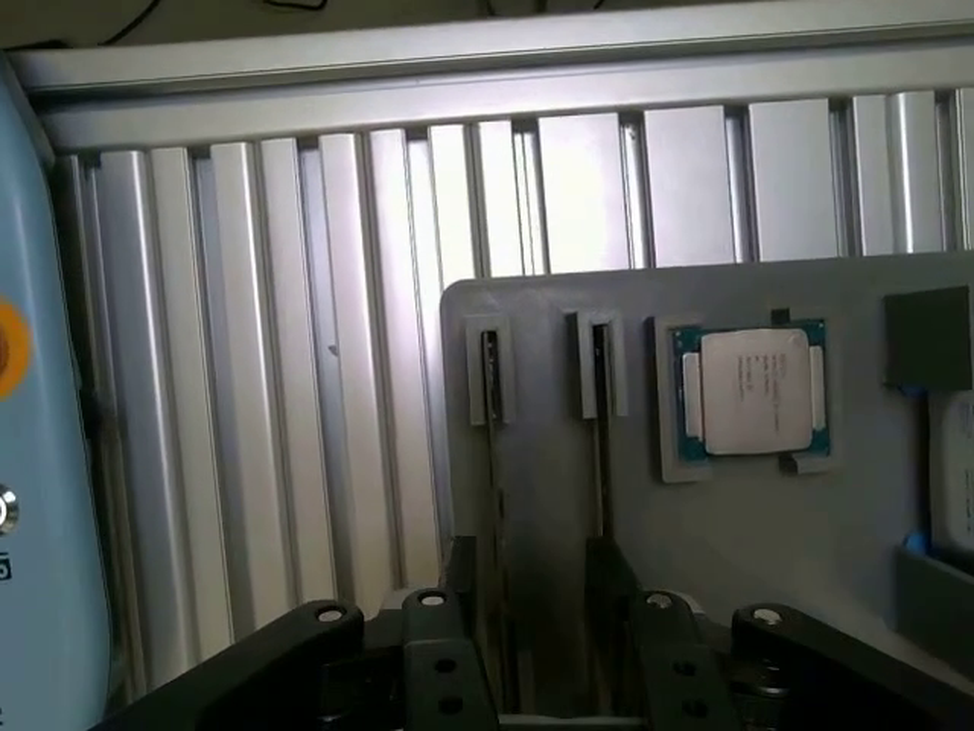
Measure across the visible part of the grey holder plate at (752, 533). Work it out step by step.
Actual size ≈ 17.8 cm
Edge pixels: (441, 500), (921, 475)
Apparent size = √((921 − 441)² + (500 − 475)²) = 481 px
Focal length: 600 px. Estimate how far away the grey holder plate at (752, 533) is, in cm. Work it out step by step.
Distance from the camera = focal length × actual size / apparent size = 600 × 17.8 / 481 = 22.2 cm
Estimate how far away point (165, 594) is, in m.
0.222
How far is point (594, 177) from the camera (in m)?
0.222
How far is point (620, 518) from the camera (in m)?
0.217
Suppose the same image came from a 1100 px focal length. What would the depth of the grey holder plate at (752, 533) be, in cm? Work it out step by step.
Distance from the camera = focal length × actual size / apparent size = 1100 × 17.8 / 481 = 40.7 cm
